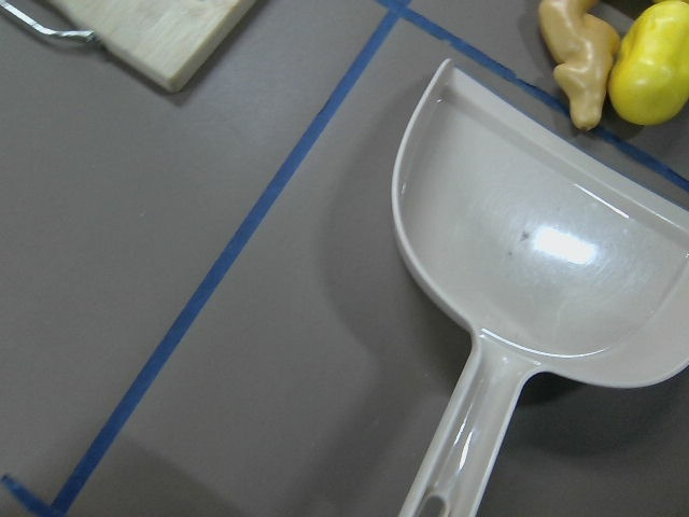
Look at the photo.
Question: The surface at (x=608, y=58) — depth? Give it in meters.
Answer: 0.342 meters

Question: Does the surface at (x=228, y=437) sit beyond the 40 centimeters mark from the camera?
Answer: no

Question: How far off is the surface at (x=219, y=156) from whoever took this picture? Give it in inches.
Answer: 13.1 inches

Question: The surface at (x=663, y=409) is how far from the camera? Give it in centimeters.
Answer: 32.5 centimeters

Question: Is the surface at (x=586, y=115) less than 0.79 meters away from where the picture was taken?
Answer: yes

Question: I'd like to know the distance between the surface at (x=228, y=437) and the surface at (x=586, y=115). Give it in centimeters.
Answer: 31.6 centimeters

